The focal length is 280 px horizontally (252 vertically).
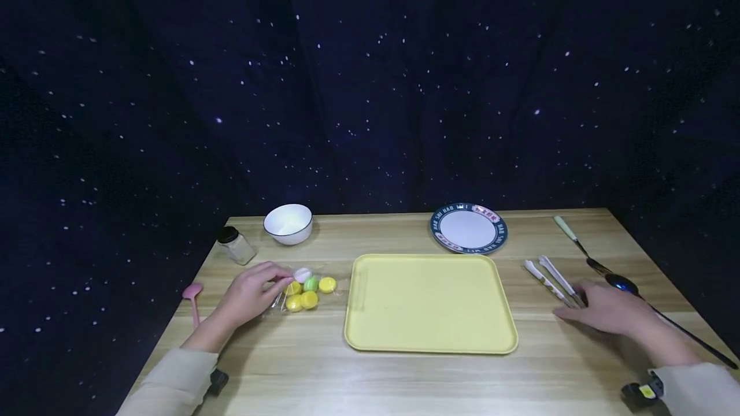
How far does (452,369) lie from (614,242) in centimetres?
48.4

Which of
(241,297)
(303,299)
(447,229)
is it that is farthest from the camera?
(447,229)

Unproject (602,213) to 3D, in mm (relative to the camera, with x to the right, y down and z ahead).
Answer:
(567, 12, 711)

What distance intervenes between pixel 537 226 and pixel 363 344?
0.507 m

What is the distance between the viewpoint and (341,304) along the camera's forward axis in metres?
0.571

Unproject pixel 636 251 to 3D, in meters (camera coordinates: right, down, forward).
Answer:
(0.561, 0.100, 0.611)

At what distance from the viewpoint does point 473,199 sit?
0.722 m

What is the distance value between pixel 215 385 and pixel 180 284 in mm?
274

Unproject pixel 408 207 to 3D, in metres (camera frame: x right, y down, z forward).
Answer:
(0.083, -0.007, 0.744)

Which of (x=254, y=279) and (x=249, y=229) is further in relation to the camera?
(x=249, y=229)

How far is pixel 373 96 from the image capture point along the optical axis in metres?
0.515

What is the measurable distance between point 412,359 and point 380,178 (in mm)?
408

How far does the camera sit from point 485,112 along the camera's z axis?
541mm

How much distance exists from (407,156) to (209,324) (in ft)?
1.628

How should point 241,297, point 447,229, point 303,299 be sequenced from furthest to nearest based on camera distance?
point 447,229 > point 303,299 > point 241,297

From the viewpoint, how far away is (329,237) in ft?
2.332

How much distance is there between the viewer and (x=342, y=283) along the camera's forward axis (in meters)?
0.599

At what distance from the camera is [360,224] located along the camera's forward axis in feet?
2.423

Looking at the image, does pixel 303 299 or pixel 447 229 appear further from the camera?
pixel 447 229

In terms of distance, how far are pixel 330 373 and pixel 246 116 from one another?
0.536m

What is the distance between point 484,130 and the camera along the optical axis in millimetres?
572

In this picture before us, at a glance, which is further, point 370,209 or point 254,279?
point 370,209

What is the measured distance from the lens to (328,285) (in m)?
0.586
